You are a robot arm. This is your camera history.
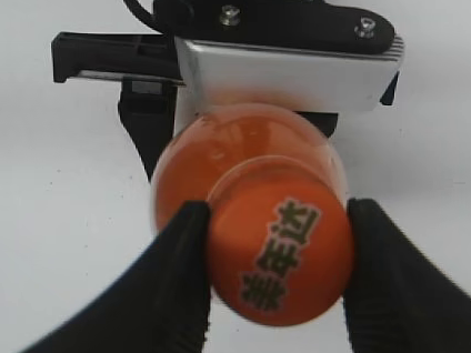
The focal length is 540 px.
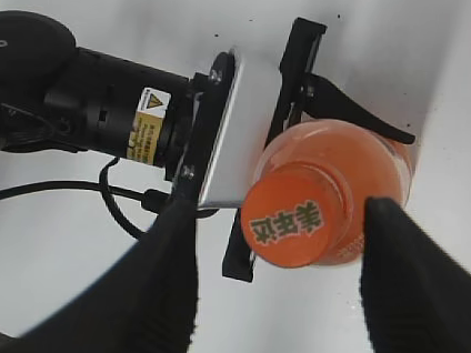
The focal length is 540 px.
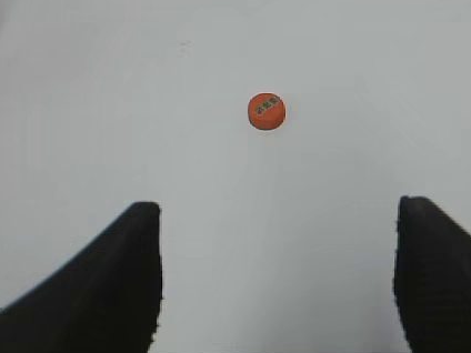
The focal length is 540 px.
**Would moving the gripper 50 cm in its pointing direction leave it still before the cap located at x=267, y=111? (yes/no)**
No.

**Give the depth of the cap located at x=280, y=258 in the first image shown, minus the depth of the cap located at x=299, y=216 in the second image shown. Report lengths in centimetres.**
-5 cm.

